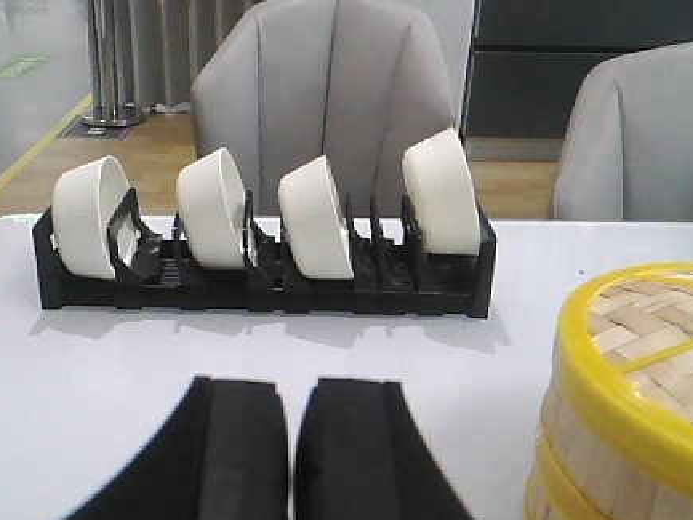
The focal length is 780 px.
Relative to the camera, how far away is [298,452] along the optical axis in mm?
110

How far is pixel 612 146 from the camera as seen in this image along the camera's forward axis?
1.081m

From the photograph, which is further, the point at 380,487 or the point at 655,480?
the point at 655,480

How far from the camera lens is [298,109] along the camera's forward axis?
163.3cm

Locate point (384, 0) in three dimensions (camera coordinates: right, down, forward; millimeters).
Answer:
(76, -523, 1598)

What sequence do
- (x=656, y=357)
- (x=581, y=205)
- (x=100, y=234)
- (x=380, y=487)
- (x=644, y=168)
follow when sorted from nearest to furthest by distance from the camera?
(x=380, y=487), (x=656, y=357), (x=100, y=234), (x=581, y=205), (x=644, y=168)

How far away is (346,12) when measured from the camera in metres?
1.607

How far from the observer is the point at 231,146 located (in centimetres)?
156.6

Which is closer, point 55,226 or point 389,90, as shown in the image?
point 55,226

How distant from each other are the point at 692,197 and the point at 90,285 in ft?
2.709

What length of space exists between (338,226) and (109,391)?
9.21 inches

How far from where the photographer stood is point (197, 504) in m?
0.090

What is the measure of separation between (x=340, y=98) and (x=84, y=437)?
118.6cm

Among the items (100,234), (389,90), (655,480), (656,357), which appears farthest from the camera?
(389,90)

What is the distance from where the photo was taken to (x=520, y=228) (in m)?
0.929

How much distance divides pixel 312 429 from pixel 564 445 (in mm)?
341

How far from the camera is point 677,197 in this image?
111.1cm

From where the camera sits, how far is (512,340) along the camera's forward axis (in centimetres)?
69.6

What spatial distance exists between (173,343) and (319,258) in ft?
0.482

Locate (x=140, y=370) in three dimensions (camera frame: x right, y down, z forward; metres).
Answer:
(-0.165, 0.088, 0.620)

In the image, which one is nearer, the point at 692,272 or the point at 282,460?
the point at 282,460

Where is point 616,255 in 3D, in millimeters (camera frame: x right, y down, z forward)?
(290, -5, 872)
